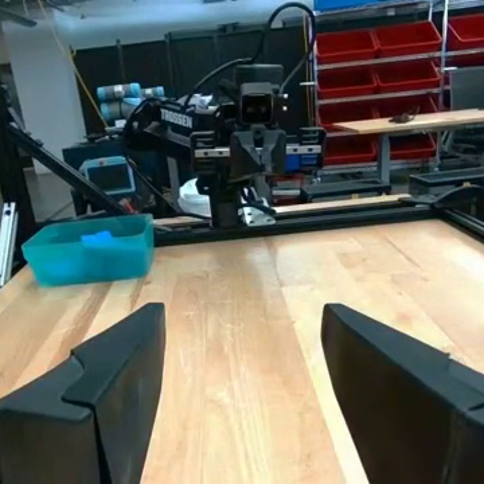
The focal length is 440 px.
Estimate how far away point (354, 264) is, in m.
0.608
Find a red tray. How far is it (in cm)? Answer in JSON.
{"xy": [408, 39], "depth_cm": 398.4}
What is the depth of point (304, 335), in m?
0.453
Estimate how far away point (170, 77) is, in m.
4.444
